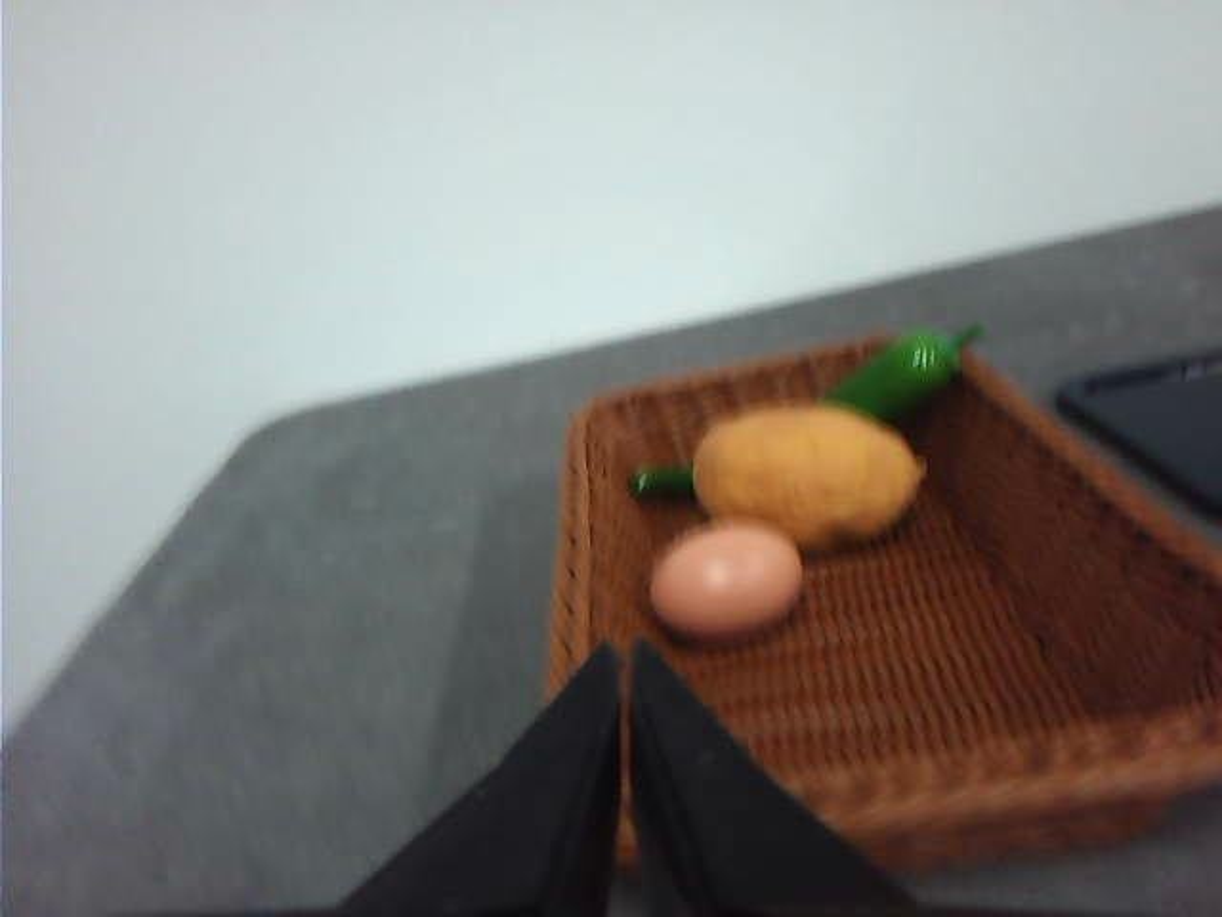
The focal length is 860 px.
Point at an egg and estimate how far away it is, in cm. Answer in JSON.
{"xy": [726, 577], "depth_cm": 32.1}
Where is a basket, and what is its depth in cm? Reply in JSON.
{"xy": [993, 574], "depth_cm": 34.1}
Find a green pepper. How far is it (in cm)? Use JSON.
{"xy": [909, 371], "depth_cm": 39.6}
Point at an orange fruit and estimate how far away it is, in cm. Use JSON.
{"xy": [806, 470], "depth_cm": 34.8}
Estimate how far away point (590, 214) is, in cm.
68.6
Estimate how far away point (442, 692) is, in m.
0.365
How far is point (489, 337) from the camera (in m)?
0.716
